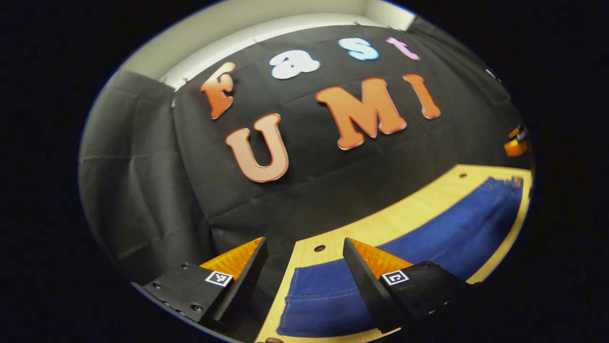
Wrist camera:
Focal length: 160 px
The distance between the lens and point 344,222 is 729 millimetres.
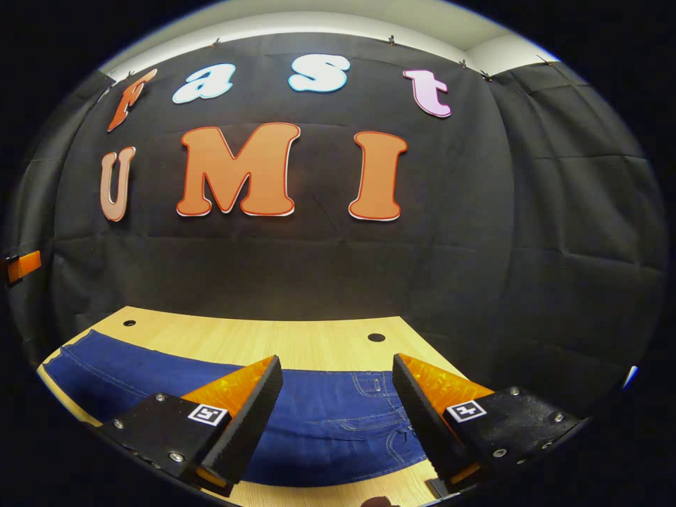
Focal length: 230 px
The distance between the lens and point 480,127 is 629 millimetres.
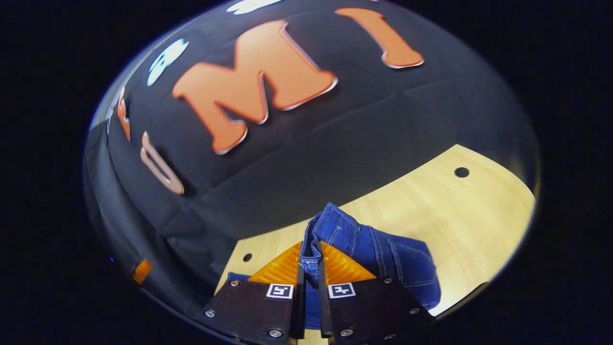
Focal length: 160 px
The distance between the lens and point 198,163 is 316 millimetres.
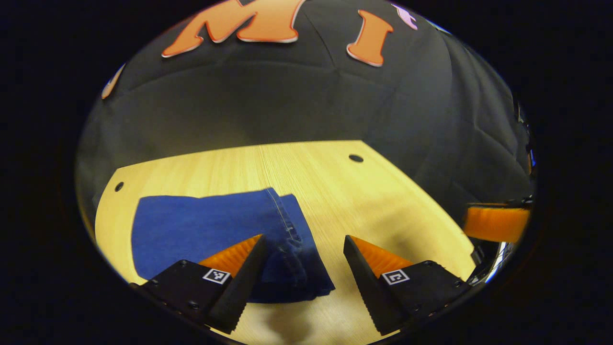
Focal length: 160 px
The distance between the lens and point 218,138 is 429 millimetres.
